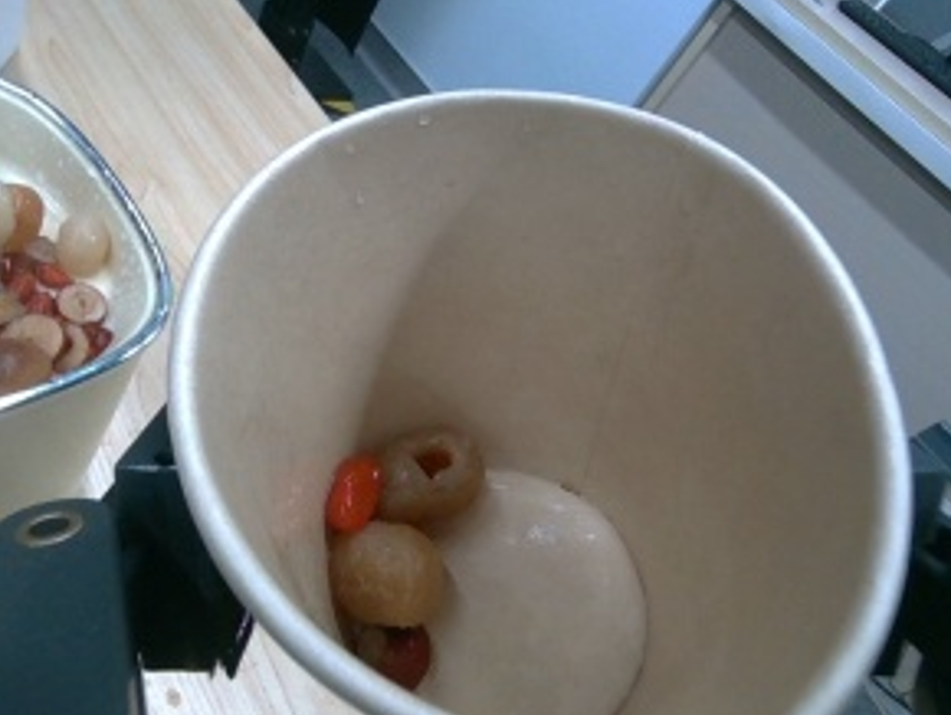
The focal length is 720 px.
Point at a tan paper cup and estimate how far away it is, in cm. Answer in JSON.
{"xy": [509, 267], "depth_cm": 12.2}
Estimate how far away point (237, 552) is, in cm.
6.1
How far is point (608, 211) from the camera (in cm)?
10.4
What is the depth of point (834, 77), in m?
1.16
